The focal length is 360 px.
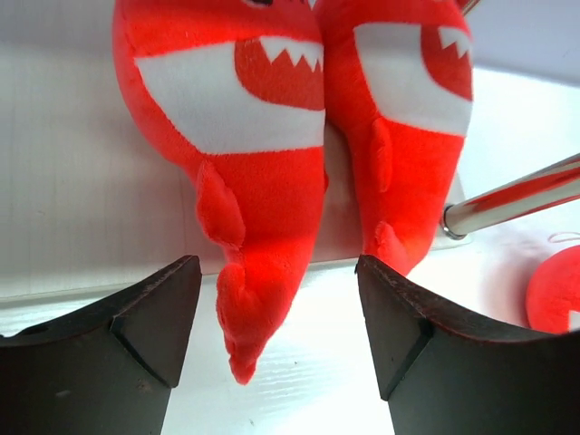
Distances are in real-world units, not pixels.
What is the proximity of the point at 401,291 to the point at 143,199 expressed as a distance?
16.4 cm

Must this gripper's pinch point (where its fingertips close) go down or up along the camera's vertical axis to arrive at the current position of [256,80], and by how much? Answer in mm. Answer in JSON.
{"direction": "up", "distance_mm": 79}

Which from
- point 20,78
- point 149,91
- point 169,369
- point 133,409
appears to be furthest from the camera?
point 20,78

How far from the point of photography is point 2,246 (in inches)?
7.02

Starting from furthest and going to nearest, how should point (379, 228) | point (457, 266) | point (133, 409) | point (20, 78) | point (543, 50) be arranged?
point (543, 50) → point (457, 266) → point (20, 78) → point (379, 228) → point (133, 409)

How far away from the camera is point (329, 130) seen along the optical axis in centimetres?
26.7

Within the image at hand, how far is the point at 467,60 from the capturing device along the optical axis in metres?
0.210

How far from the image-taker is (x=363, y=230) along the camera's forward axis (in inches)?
8.88

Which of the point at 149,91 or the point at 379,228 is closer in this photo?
the point at 149,91

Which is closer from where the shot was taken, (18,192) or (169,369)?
(169,369)

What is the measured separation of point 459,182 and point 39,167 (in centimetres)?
30.0

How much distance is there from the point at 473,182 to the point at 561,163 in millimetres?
203

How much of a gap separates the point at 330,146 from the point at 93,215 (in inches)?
6.44

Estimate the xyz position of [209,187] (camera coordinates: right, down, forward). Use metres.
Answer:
(-0.038, -0.017, 0.165)

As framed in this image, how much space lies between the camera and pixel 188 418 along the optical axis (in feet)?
0.796

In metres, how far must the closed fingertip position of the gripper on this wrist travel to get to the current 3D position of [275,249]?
0.024

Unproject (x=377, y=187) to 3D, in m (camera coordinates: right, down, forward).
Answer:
(0.049, -0.021, 0.207)

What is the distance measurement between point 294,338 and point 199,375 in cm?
7.6

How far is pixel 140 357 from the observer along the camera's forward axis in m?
0.092

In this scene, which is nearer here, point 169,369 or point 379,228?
point 169,369

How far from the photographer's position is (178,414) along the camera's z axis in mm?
241

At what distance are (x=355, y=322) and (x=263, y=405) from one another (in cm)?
10.1

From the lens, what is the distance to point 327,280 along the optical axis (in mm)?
307

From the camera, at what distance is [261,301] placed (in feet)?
0.527

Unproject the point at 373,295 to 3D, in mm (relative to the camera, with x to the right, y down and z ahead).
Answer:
(28, 25, 122)

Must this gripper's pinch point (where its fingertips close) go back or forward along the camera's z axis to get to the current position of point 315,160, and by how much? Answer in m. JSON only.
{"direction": "forward", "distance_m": 0.039}

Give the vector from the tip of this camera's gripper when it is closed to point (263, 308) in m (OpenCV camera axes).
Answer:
(-0.007, 0.023, 0.011)
